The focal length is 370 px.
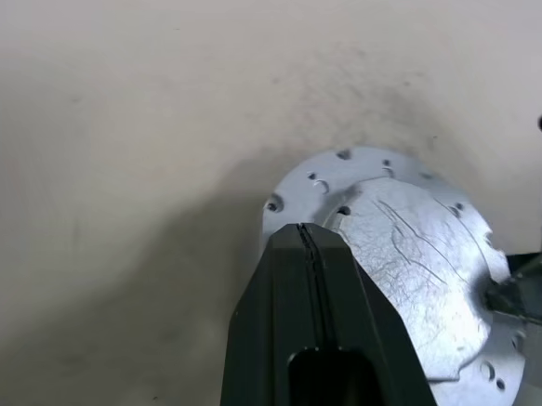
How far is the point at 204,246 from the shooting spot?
12.9cm

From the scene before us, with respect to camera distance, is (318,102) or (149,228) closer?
(149,228)

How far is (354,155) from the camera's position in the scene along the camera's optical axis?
0.13 m

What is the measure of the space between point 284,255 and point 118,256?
0.07m

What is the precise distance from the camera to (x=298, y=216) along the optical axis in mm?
117

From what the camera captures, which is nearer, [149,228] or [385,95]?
[149,228]

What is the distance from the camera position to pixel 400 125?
0.679 ft

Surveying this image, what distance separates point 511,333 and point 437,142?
0.13 metres

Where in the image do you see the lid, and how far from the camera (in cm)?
[409,260], 11.3 cm

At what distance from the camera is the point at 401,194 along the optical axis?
125 millimetres

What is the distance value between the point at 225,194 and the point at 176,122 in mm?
35

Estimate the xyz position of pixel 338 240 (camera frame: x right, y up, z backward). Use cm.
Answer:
(1.5, -0.8, -7.9)

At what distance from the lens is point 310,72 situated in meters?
0.19

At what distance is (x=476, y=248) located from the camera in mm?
125

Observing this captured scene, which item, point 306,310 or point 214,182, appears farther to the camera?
point 214,182

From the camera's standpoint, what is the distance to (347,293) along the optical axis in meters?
0.06

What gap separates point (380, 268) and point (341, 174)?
3.5cm

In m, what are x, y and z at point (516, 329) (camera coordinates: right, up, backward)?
(0.080, -0.041, -0.118)
